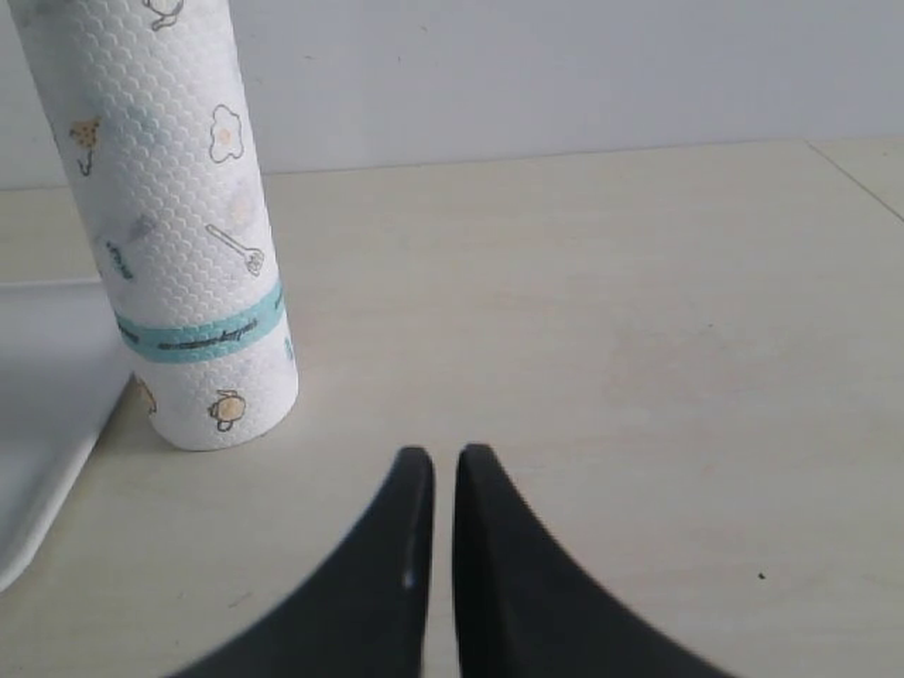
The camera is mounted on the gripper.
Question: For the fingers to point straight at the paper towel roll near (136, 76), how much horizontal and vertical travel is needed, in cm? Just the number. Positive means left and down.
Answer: (+11.8, -6.1)

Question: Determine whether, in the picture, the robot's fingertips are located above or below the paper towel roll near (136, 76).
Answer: below

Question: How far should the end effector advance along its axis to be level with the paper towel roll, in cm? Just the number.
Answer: 18.4

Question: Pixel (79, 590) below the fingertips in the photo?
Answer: yes

